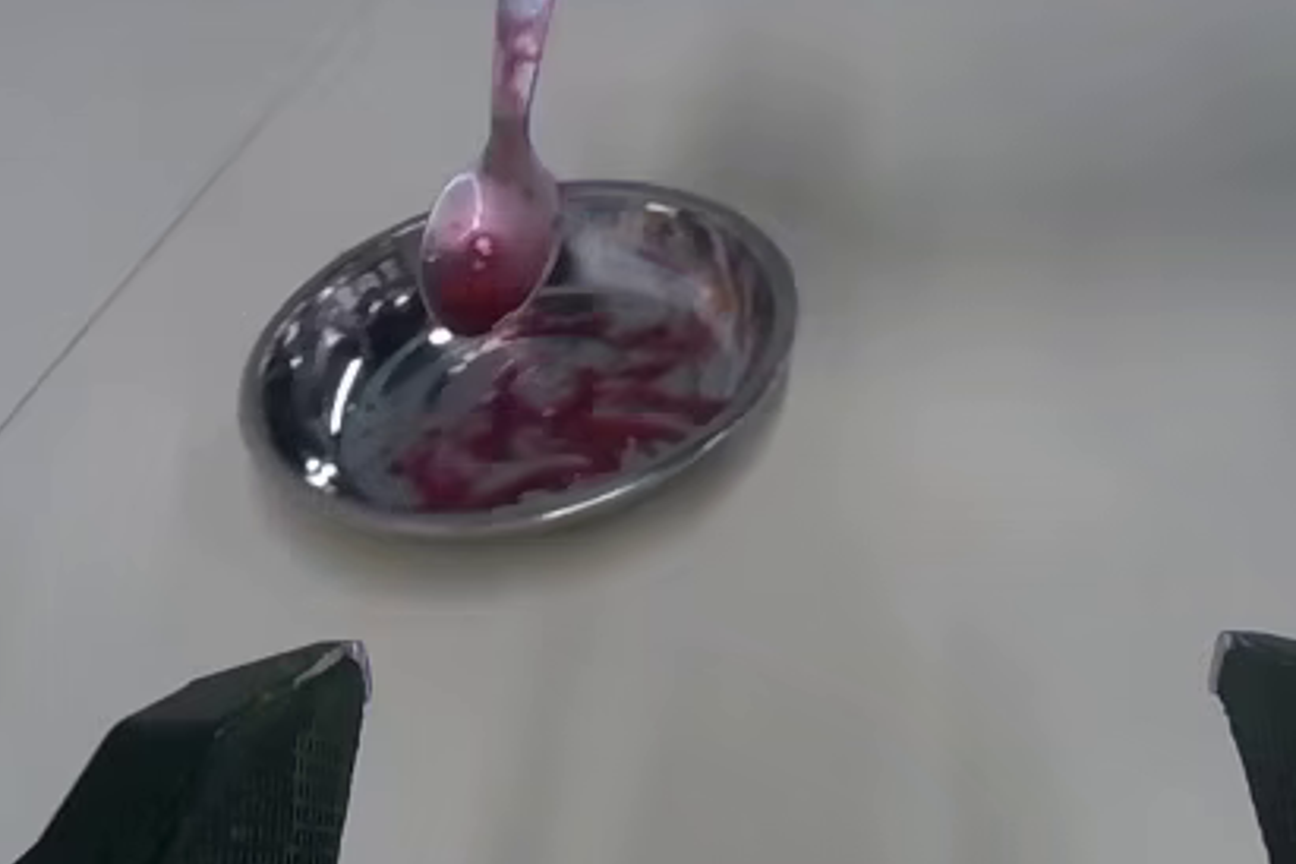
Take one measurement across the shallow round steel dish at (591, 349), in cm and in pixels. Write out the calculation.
True size ~ 13.8 cm
Edge pixels: (243, 424), (792, 306)
Apparent size = sqrt((792 - 243)**2 + (424 - 306)**2) = 562 px
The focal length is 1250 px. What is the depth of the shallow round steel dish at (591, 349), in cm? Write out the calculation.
Distance from the camera = focal length * true size / apparent size = 1250 * 13.8 / 562 = 30.7 cm
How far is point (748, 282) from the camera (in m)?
0.32
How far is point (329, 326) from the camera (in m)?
0.34
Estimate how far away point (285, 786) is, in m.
0.08
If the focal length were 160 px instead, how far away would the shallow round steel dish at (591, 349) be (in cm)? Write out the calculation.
Distance from the camera = focal length * true size / apparent size = 160 * 13.8 / 562 = 3.9 cm
